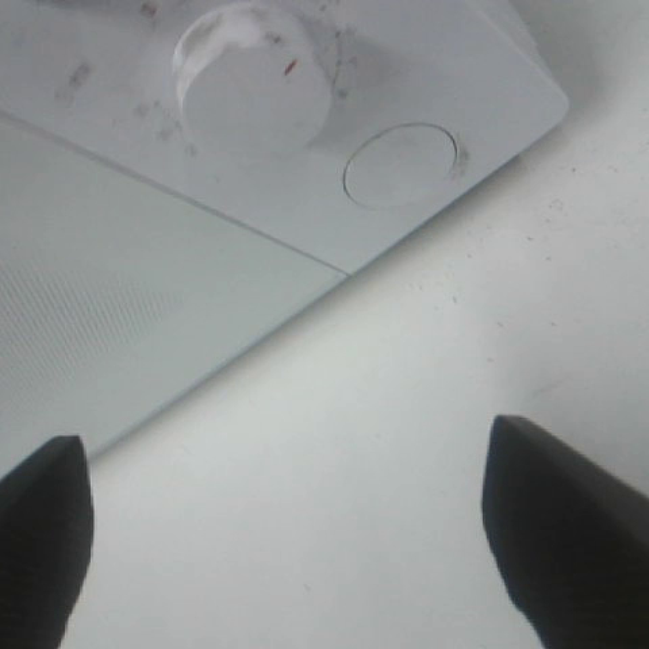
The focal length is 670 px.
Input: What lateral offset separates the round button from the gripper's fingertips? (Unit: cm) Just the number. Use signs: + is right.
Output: 4.2
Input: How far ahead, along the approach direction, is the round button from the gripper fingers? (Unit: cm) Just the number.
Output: 10.6
